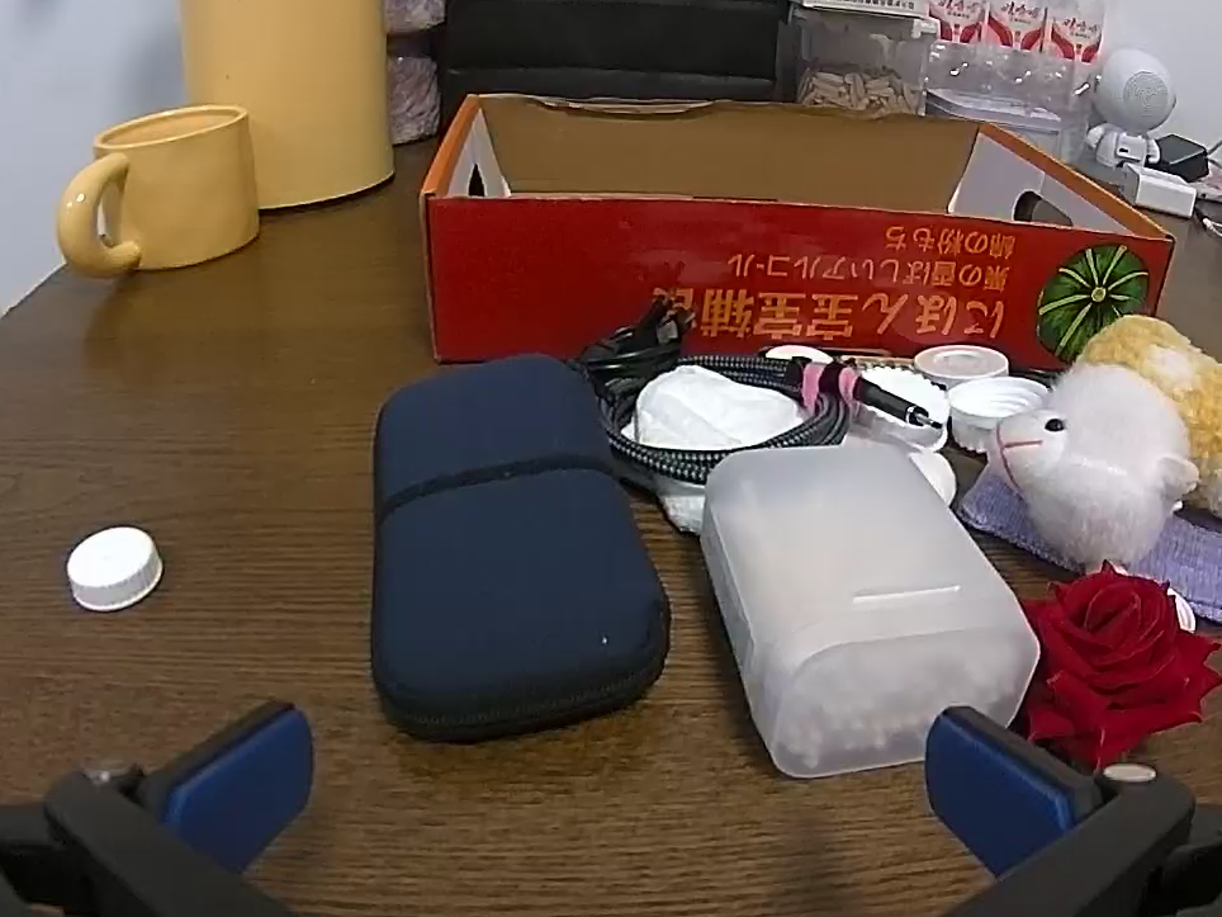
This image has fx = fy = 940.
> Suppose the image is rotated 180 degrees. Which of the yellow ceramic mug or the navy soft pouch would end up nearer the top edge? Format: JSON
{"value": "the navy soft pouch"}
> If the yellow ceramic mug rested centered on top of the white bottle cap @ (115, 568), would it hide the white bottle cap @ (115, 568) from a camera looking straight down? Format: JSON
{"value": "yes"}
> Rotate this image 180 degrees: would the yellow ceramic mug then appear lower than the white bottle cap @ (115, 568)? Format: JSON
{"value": "yes"}
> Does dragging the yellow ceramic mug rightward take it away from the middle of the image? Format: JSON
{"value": "no"}
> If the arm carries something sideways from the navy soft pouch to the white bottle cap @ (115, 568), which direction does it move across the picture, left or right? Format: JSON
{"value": "left"}
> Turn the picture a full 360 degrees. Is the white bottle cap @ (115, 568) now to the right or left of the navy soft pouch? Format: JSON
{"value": "left"}
